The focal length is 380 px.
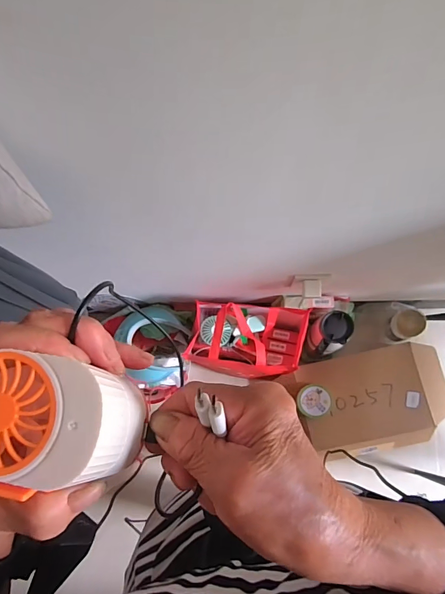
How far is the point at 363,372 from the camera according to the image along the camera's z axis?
115.2cm

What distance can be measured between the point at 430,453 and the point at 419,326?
0.407 meters

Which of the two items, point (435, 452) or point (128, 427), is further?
point (435, 452)

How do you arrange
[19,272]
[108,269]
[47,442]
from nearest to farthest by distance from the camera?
[47,442] → [19,272] → [108,269]

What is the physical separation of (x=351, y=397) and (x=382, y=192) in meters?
0.566

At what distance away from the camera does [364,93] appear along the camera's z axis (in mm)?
907

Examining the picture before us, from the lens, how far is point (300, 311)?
1.025m

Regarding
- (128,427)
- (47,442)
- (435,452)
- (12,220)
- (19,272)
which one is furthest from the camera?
(435,452)

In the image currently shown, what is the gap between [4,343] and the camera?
0.154m

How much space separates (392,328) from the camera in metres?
1.214

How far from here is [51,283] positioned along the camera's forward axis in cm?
61.7

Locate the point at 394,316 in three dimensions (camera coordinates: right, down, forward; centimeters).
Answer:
(51.5, 8.1, 121.1)

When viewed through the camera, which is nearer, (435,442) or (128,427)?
(128,427)

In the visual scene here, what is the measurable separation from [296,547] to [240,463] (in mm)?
39

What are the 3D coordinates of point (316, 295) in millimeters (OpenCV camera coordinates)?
(220, 12, 950)

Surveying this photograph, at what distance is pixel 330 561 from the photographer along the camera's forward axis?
5.63 inches

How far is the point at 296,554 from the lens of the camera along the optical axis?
140 millimetres

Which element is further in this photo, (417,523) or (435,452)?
(435,452)

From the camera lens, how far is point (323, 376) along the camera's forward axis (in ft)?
3.791

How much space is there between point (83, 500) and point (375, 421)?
115.4 centimetres

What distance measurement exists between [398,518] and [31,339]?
0.184m

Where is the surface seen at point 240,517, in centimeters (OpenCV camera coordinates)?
(0.7, 8.8, 13.8)

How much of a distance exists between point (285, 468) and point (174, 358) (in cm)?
101.9
